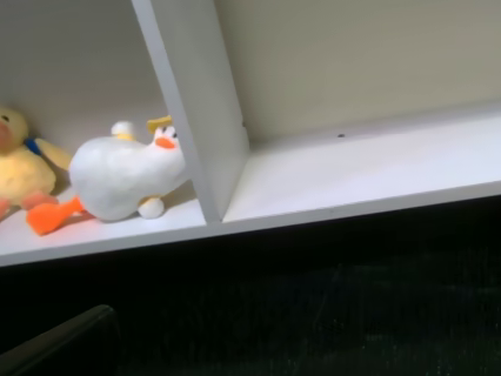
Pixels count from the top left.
- How far are you from the white divider @ column 173, row 6? Measure from the fingertips. Answer in millimetres.
- The white divider @ column 173, row 6 is 272 mm away.
- How far the fingers are from the yellow plush duck @ column 19, row 175? Answer in millimetres.
- The gap is 446 mm.
